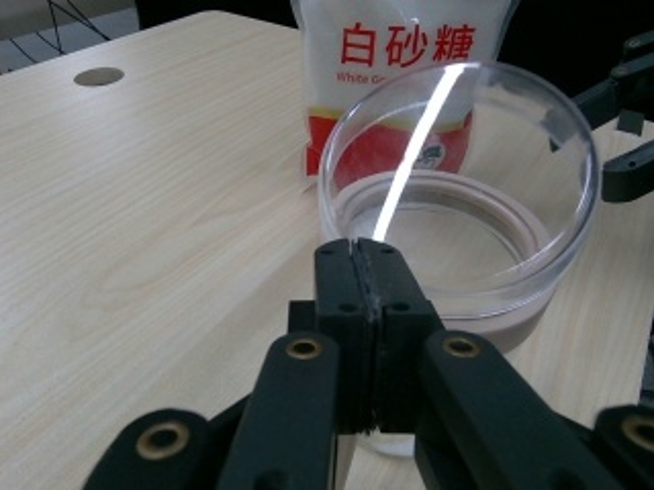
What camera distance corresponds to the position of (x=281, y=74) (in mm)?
483

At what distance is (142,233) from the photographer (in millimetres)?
285

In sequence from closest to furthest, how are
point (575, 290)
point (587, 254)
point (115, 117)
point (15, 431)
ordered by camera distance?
point (15, 431) → point (575, 290) → point (587, 254) → point (115, 117)

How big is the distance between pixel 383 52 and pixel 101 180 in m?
0.221

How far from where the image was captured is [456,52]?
245mm

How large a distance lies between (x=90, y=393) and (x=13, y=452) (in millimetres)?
36

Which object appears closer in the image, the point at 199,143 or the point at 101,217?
the point at 101,217

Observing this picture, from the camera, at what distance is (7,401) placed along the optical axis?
199 millimetres

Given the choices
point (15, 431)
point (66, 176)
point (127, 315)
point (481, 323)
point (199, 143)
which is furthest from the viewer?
point (199, 143)

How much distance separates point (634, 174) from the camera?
0.227m

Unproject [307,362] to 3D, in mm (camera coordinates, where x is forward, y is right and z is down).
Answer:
(67, -3, 18)

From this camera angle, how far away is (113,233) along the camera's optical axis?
28.3cm

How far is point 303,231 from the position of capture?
29.4cm

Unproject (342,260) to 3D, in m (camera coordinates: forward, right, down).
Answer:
(0.103, 0.003, 0.004)

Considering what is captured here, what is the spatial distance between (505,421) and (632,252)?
30.1cm

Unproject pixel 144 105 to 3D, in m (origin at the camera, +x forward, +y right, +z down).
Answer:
(0.414, -0.173, -0.132)

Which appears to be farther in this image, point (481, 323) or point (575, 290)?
point (575, 290)

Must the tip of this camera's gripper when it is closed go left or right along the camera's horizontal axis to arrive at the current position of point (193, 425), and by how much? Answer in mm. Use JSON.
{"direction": "left", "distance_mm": 25}

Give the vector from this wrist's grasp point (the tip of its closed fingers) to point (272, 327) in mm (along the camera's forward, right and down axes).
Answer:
(123, -37, 37)

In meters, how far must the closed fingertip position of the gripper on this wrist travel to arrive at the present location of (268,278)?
0.155

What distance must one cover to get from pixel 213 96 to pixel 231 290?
0.836 feet

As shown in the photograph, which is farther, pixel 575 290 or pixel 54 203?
pixel 54 203

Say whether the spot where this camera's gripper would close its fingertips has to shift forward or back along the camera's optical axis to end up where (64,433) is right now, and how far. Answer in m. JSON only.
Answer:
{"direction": "forward", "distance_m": 0.077}

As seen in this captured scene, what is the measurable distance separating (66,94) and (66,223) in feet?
0.671

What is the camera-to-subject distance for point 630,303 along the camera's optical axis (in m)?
0.262

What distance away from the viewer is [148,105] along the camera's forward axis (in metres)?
0.415
